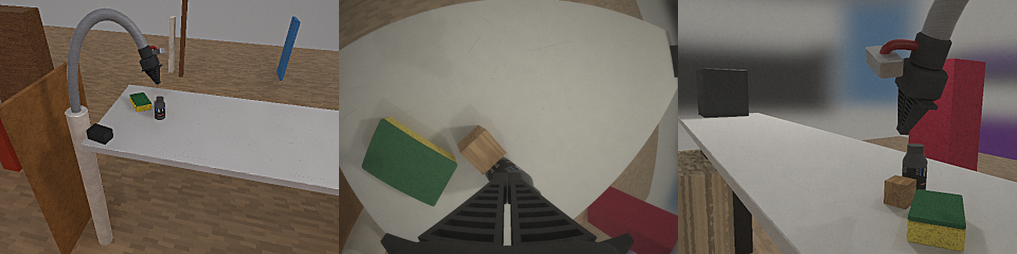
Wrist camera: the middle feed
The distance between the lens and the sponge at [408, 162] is 158 mm.
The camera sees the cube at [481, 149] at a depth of 187 mm.
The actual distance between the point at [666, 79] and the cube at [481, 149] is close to 1107 mm.
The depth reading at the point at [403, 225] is 190 mm.
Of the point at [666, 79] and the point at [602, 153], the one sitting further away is the point at [666, 79].
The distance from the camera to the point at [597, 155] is 347 mm.
